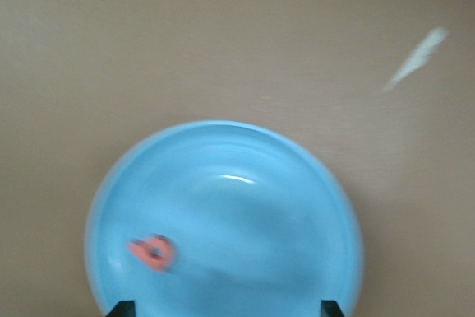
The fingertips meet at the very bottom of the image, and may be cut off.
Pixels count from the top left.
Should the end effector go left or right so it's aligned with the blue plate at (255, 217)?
right
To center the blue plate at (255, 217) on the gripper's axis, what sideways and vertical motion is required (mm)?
right by 15, up by 32
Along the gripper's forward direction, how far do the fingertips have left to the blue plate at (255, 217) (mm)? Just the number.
84
